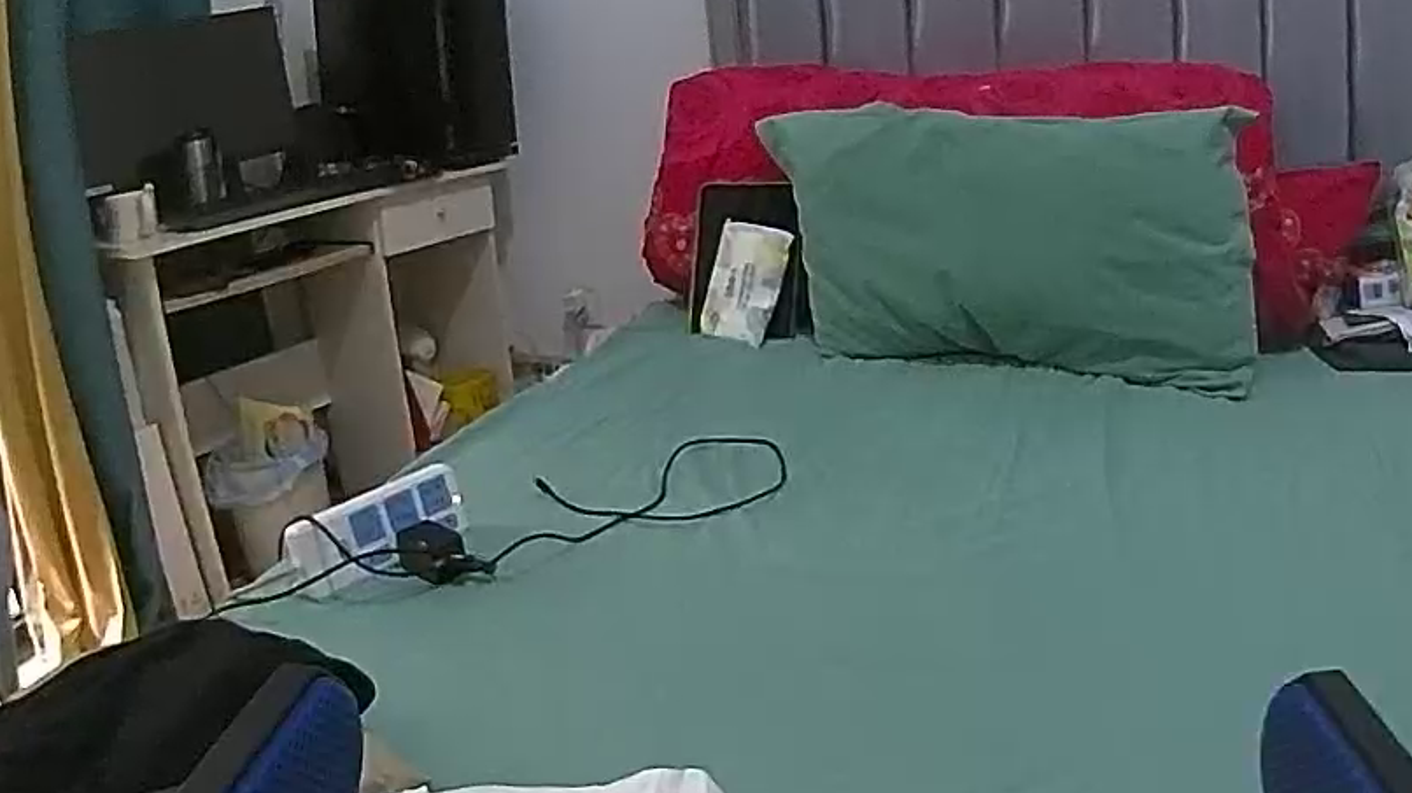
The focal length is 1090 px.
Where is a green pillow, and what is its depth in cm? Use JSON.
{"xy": [1088, 247], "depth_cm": 135.7}
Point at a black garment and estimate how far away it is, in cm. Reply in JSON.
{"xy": [18, 792], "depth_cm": 49.1}
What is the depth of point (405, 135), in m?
2.092
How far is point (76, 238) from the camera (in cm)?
146.7
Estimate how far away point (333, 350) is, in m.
2.099
